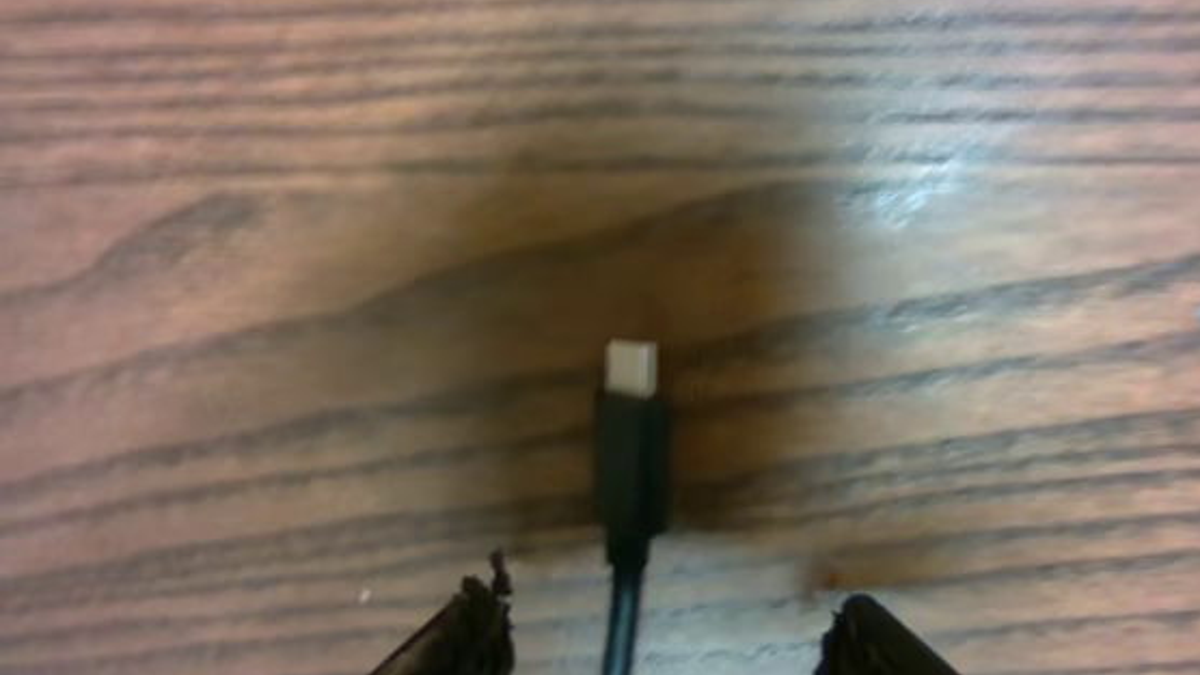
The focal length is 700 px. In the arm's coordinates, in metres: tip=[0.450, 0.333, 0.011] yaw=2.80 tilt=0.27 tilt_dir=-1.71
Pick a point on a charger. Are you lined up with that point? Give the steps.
Charger: at (629, 451)
Where the gripper would land: (688, 585)
Offset right in the image: about -0.009 m
Offset up in the image: about 0.021 m
Image right, in the arm's axes = (cos(yaw), sin(yaw)) = (cos(2.80), sin(2.80)) = (-0.942, 0.335)
Image up, in the arm's axes = (-sin(yaw), cos(yaw)) = (-0.335, -0.942)
Move = offset right * image right + offset up * image up = -0.009 * (-0.942, 0.335) + 0.021 * (-0.335, -0.942) = (0.001, -0.023) m
Goal = tip + move = (0.450, 0.333) + (0.001, -0.023) = (0.451, 0.310) m
Distance to move = sqrt(0.001^2 + (-0.023)^2) = 0.023 m
Lined up (within 0.02 m)? 0.023 >= 0.02, so no
